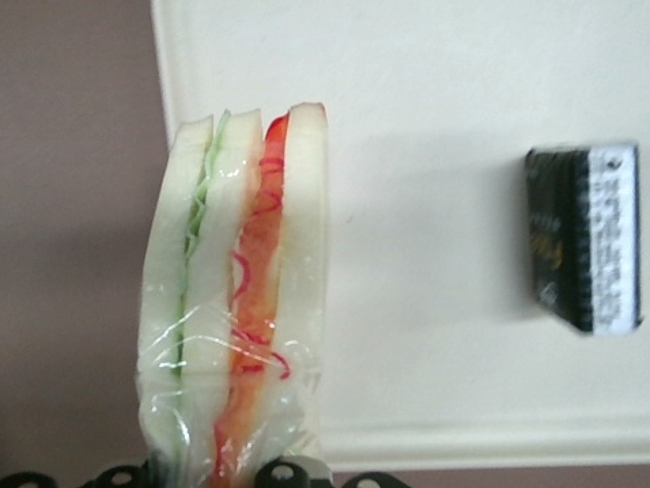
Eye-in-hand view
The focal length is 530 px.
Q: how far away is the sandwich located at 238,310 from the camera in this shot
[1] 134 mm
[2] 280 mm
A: 1
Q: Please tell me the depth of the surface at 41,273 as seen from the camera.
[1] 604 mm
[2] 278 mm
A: 2
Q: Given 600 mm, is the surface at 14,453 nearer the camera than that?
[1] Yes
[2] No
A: 1
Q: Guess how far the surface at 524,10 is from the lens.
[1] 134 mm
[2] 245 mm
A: 2
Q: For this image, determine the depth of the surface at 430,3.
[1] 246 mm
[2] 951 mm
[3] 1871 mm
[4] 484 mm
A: 1
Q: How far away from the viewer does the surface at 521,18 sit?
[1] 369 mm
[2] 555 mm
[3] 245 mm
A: 3
